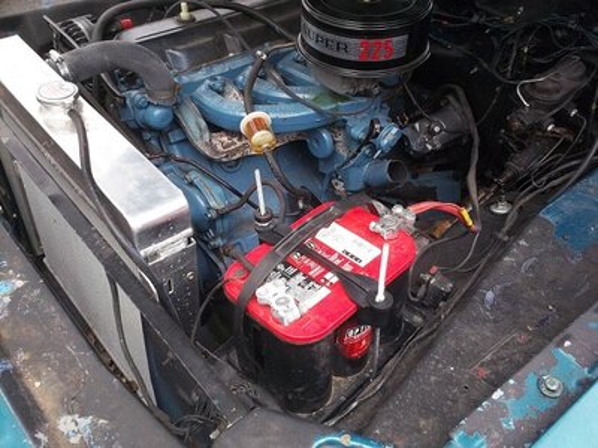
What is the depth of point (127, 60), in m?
1.100
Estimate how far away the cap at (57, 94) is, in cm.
98.5
